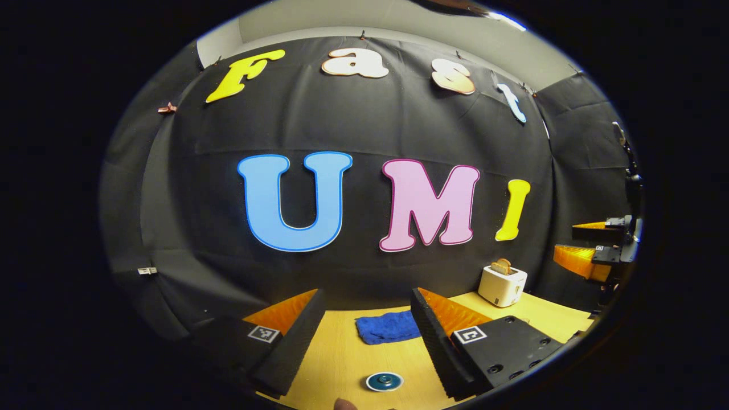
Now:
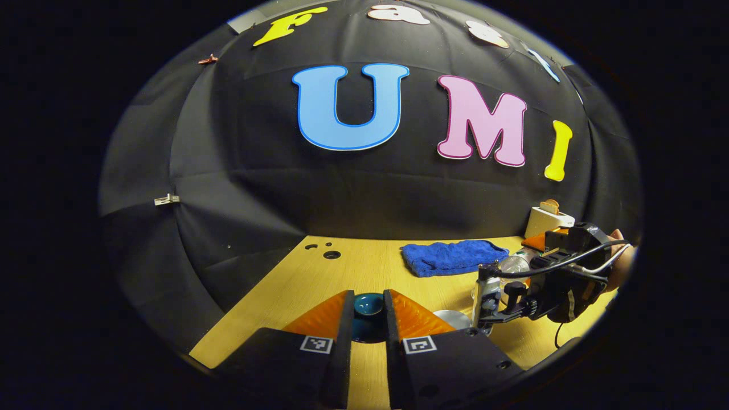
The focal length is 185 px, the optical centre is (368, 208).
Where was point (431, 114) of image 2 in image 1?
[374, 209]
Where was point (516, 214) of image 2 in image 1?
[468, 275]
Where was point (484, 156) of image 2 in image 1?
[427, 242]
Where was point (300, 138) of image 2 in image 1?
[252, 236]
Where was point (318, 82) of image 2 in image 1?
[261, 177]
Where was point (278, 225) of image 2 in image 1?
[245, 297]
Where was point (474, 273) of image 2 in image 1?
[419, 338]
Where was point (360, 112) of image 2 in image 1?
[304, 214]
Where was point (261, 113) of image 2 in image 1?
[214, 200]
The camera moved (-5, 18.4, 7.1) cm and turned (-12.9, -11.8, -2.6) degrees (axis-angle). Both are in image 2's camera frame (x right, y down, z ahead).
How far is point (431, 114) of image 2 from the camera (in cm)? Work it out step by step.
Match in image 1: (374, 209)
Lens distortion: too large to triangulate
Depth by eye ~ 42.3 cm
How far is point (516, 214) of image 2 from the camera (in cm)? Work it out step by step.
Match in image 1: (468, 275)
Lens distortion: too large to triangulate
Depth by eye ~ 54.5 cm
